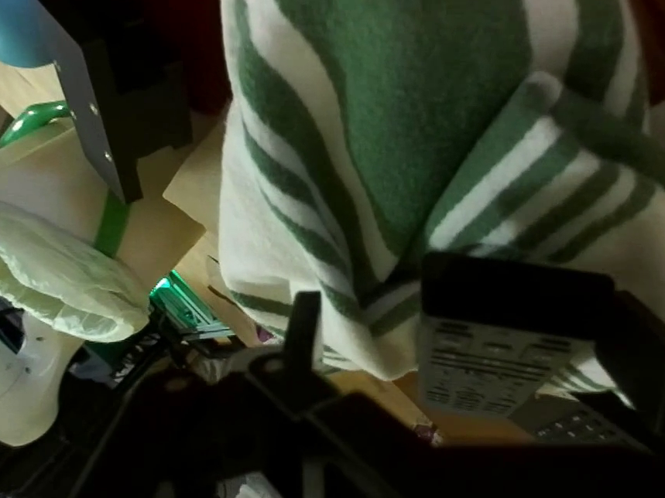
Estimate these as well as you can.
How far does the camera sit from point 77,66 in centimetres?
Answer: 25.5
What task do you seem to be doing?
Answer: I seem to be handling or reaching for a striped cloth with my gripper.
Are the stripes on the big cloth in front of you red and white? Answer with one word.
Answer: No
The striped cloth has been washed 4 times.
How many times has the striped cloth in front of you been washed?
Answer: The striped cloth has been washed 4 times.
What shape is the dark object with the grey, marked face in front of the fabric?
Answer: It is boxy, with a roughly rectangular outline.
